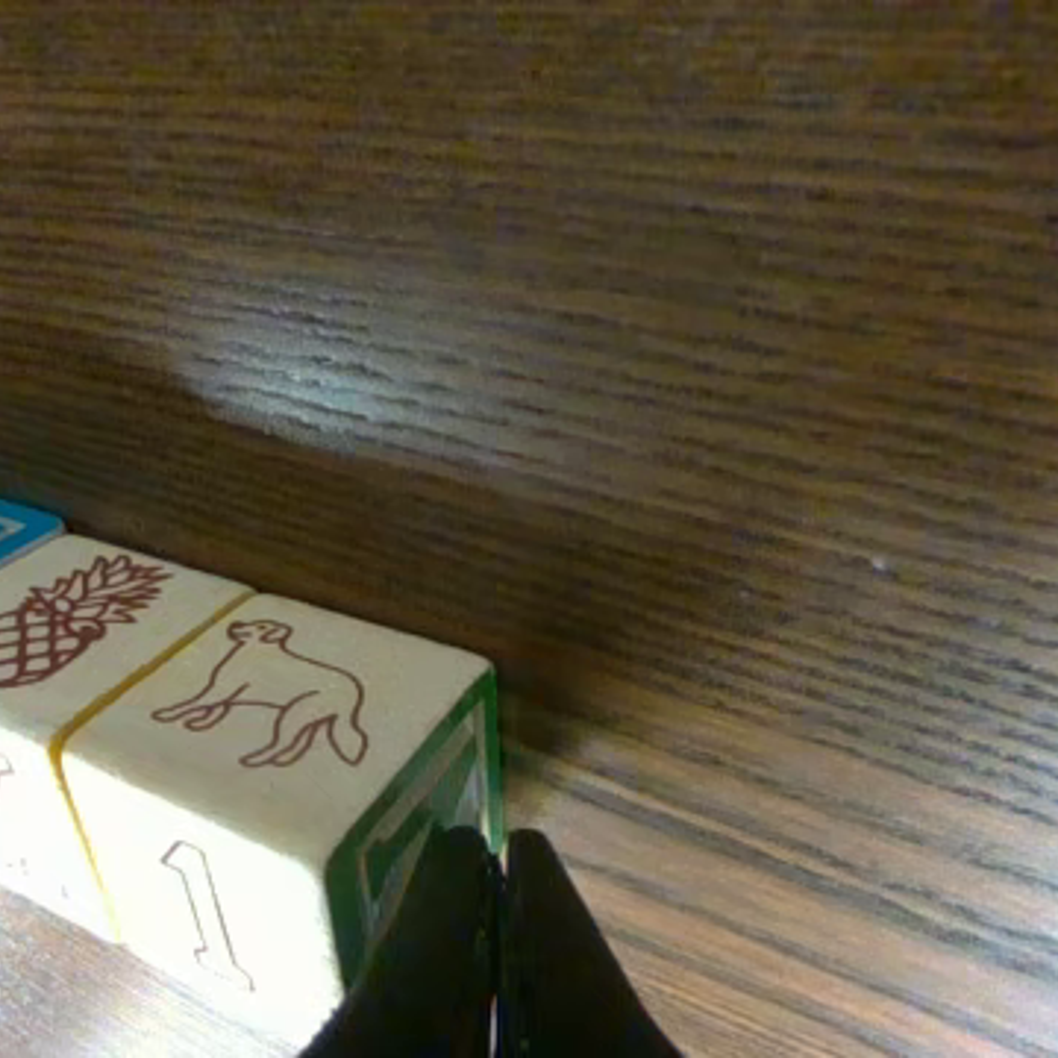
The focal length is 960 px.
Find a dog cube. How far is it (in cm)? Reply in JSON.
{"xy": [271, 774], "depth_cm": 8.2}
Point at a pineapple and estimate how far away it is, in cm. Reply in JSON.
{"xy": [22, 645], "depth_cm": 9.8}
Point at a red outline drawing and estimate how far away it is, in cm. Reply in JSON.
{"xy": [265, 677], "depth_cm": 9.3}
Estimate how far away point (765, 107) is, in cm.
6.2
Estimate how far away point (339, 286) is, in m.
0.085
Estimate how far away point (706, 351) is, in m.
0.071
